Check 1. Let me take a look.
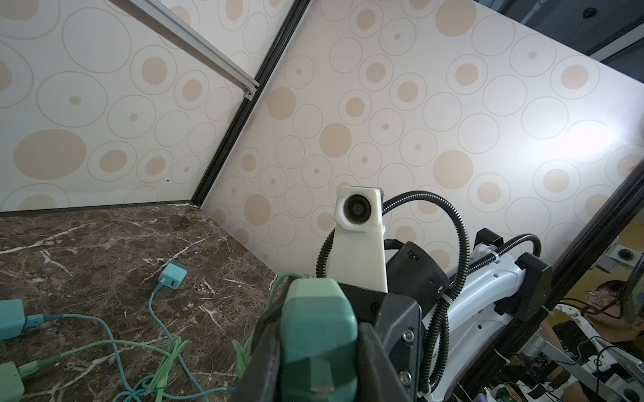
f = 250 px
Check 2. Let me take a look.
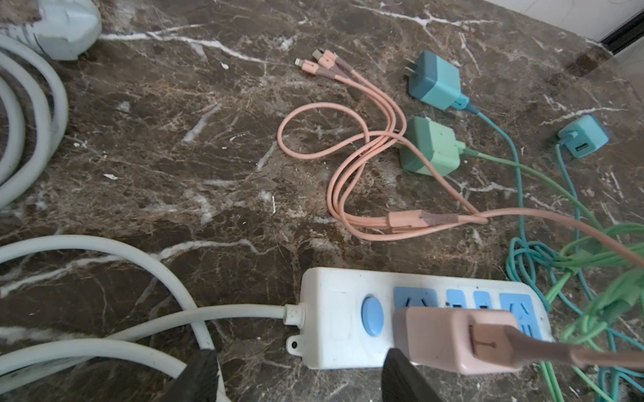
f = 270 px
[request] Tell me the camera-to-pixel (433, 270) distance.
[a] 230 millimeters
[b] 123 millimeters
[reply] a
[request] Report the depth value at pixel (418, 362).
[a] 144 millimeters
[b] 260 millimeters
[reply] a
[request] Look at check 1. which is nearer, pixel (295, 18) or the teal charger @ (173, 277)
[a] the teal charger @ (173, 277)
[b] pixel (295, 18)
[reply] a
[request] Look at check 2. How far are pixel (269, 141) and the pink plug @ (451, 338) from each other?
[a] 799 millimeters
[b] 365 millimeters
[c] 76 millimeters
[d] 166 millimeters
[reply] d
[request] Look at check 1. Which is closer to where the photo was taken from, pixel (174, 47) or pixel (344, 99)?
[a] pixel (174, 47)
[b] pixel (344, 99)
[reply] a
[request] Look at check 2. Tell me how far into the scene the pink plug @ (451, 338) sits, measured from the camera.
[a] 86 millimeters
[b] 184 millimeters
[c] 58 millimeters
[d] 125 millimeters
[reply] d
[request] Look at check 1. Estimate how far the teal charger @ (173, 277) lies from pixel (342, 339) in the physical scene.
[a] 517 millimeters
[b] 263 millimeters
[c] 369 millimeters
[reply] a
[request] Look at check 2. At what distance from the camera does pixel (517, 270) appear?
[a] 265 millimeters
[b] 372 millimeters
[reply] a
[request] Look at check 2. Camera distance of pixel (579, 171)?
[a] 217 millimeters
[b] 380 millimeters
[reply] b
